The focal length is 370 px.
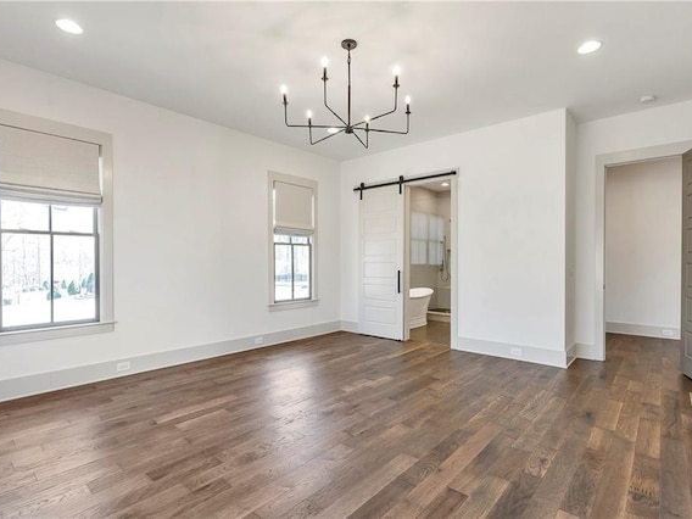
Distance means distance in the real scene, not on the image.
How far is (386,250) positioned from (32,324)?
4.64 metres

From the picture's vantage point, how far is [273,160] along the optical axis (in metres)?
5.77

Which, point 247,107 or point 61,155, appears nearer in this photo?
point 61,155

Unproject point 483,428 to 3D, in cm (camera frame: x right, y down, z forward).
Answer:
(107, 131, 283)

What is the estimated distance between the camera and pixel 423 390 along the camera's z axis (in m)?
3.68

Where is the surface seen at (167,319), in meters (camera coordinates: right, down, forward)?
(-2.19, 0.74, 4.55)

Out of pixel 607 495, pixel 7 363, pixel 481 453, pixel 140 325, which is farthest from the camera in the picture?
pixel 140 325

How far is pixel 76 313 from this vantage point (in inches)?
155

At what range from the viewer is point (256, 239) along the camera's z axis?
5.53 metres

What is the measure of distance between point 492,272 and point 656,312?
3504mm

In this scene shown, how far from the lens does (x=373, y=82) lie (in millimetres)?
3769

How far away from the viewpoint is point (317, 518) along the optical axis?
185cm

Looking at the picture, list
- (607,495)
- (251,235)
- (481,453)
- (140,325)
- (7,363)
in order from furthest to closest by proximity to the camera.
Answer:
(251,235) → (140,325) → (7,363) → (481,453) → (607,495)

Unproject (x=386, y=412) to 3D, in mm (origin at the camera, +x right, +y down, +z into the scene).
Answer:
(354, 1317, 3153)

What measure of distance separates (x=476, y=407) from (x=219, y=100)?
4.23m

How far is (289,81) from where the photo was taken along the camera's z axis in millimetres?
3760

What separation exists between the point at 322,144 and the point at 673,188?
5887 mm

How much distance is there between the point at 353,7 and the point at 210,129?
9.91 feet

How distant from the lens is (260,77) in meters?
3.70

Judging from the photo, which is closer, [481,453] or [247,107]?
[481,453]

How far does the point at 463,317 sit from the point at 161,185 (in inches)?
173

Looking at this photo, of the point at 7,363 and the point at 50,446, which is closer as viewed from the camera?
the point at 50,446

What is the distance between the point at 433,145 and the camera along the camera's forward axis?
18.5 ft
